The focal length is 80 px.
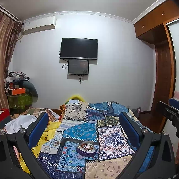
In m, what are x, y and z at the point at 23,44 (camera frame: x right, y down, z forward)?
(-1.611, -1.137, 1.393)

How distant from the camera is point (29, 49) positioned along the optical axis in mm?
1450

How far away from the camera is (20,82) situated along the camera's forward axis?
1203 mm

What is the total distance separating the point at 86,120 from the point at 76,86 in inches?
39.83

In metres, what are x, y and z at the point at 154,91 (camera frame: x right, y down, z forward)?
(1.857, 0.049, 1.889)

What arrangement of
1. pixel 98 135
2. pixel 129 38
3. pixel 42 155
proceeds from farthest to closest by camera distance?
pixel 129 38, pixel 98 135, pixel 42 155

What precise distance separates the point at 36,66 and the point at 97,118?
5.349 ft

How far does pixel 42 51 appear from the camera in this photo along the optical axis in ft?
4.929

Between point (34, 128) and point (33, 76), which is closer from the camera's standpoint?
point (34, 128)

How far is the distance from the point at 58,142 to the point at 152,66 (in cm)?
264.1

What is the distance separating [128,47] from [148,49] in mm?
749

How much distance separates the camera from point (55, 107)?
1735mm

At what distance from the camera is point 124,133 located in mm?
459

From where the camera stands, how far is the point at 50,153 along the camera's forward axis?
1.070 ft

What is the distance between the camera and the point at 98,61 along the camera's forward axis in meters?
1.677

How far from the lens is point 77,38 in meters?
1.487

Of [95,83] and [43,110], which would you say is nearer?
[43,110]
